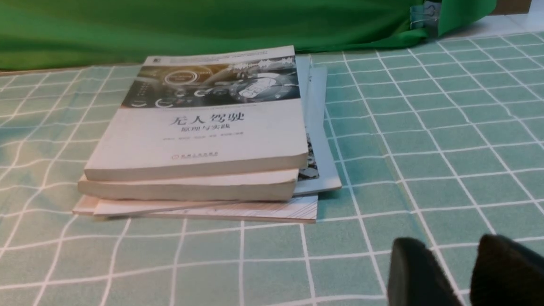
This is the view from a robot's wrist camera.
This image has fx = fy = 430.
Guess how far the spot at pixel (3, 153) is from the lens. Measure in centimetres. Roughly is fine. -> 42 cm.
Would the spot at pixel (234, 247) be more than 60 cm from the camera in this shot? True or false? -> False.
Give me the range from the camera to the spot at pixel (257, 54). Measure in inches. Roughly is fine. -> 18 in.
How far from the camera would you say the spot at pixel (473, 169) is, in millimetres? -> 317 mm.
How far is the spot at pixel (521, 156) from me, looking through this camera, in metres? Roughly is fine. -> 0.32 m.
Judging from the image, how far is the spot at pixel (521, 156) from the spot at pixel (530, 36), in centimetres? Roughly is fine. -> 25 cm.
